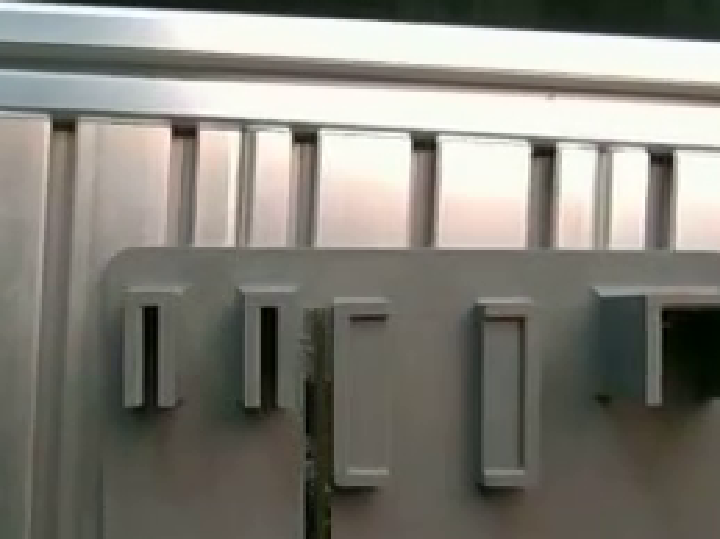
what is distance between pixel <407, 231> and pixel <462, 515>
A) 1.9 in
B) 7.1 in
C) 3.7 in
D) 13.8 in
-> C
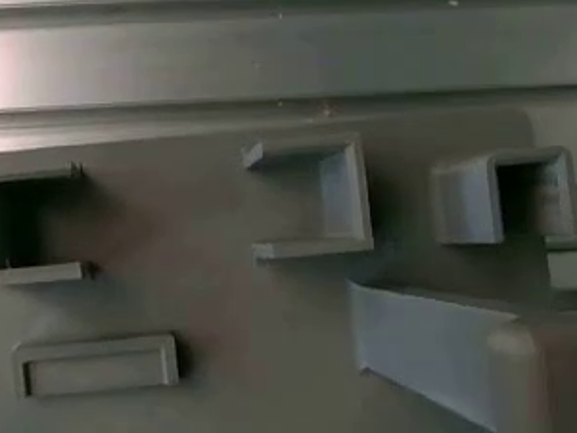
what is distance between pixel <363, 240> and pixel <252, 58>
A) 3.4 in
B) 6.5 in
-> A
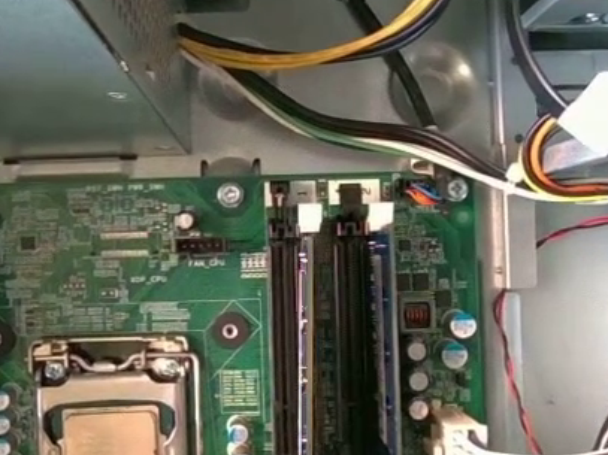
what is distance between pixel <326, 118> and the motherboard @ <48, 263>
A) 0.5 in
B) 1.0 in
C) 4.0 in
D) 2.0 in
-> C
